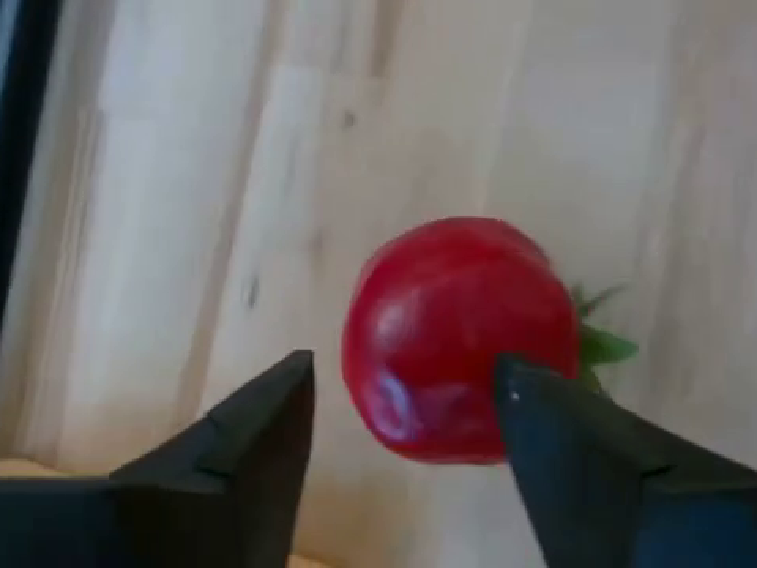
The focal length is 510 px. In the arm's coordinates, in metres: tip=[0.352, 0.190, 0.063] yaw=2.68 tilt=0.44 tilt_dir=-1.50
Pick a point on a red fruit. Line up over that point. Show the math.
Red fruit: at (461, 300)
Going straight down, the gripper lands at: (415, 374)
Gap right in the image ≈ 0.011 m
Gap up in the image ≈ 0.017 m
Image right, in the arm's axes = (cos(yaw), sin(yaw)) = (cos(2.68), sin(2.68)) = (-0.895, 0.445)
Image up, in the arm's axes = (-sin(yaw), cos(yaw)) = (-0.445, -0.895)
Move = gap right * image right + gap up * image up = 0.011 * (-0.895, 0.445) + 0.017 * (-0.445, -0.895) = (-0.017, -0.010) m
New position = tip + move = (0.352, 0.190) + (-0.017, -0.010) = (0.335, 0.180) m
Length of the move = sqrt((-0.017)^2 + (-0.010)^2) = 0.01972 m
Lined up before moving (within 0.02 m)? 0.01972 < 0.02, so yes
